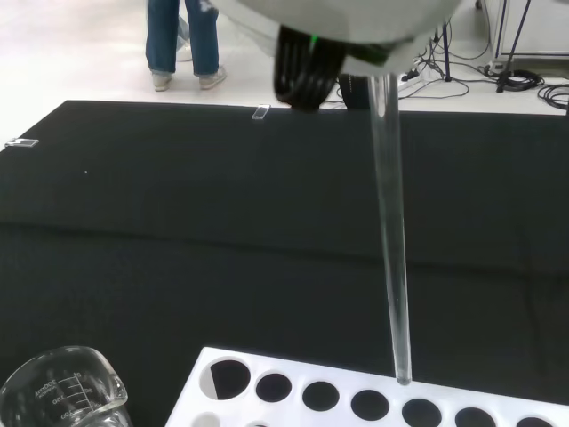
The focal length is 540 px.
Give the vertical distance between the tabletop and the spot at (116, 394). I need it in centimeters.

approximately 9.0 centimeters

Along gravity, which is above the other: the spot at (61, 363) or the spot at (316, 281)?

the spot at (61, 363)

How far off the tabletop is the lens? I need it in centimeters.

approximately 36.6 centimeters

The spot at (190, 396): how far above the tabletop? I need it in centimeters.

approximately 8.9 centimeters

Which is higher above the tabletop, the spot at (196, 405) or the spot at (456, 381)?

the spot at (196, 405)

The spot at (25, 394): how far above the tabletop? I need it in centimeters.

approximately 8.3 centimeters

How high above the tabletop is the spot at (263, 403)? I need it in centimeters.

approximately 8.9 centimeters

